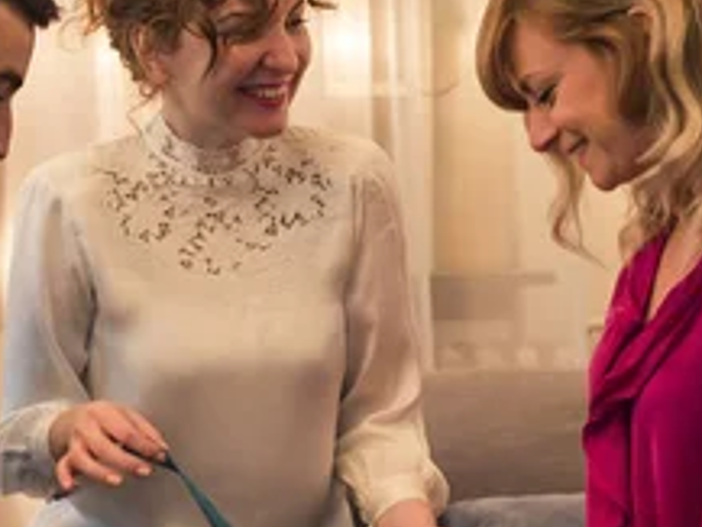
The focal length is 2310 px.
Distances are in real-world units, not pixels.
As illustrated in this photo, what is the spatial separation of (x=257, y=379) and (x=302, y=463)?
120mm

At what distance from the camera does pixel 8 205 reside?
13.2 feet

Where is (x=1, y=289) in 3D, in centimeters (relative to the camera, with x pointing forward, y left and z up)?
(403, 61, -5)

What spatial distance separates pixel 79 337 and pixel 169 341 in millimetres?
136

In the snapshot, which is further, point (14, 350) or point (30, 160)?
point (30, 160)

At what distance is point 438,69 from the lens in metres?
4.35

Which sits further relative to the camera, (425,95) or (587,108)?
(425,95)

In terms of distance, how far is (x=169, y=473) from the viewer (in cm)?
286

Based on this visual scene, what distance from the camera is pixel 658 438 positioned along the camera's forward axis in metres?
2.28

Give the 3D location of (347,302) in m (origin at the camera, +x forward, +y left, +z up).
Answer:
(2.99, 0.00, -0.05)

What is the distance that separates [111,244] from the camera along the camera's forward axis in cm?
294

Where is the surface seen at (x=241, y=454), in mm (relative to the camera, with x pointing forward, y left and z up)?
(2875, 137, -238)

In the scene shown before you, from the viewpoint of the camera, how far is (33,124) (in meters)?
4.07

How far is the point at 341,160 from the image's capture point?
3.04 meters

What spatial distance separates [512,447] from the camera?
331 centimetres

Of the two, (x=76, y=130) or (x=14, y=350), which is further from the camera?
(x=76, y=130)

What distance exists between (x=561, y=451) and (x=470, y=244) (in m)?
1.11

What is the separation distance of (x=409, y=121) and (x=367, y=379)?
1351 millimetres

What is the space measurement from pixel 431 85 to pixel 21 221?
1.49 metres

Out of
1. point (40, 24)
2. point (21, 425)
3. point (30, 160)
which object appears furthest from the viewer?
point (30, 160)

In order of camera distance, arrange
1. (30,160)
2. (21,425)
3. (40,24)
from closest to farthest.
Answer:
(40,24)
(21,425)
(30,160)

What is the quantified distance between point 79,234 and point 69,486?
16.2 inches

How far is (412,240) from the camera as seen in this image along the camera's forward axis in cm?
424
